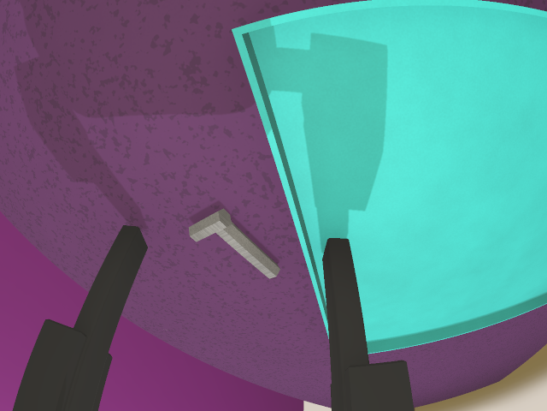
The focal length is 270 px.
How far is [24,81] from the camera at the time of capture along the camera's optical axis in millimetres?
78

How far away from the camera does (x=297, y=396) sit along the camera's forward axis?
1.464ft

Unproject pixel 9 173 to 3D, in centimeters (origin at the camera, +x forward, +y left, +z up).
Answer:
(11.6, 17.5, 2.1)

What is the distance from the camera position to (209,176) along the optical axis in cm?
11.0

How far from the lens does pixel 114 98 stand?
8.7cm

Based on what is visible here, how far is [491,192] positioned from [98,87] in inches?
7.05

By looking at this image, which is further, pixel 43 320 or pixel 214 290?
pixel 43 320

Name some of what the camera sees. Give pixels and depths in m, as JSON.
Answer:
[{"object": "hex key", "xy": [235, 240], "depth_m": 0.123}, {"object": "tray", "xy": [413, 155], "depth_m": 0.092}]

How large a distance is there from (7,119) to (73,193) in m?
0.062

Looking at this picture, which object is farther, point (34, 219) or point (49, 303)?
point (49, 303)

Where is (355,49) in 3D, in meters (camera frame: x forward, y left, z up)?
(0.070, -0.025, 0.048)

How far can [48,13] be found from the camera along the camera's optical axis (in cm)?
6.0

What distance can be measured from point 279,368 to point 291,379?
0.228ft

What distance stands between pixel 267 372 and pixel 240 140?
0.326 metres

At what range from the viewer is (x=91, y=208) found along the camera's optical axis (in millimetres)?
129

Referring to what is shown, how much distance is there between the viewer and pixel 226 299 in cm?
17.8

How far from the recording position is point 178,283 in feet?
0.560

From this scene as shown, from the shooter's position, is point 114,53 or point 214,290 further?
point 214,290
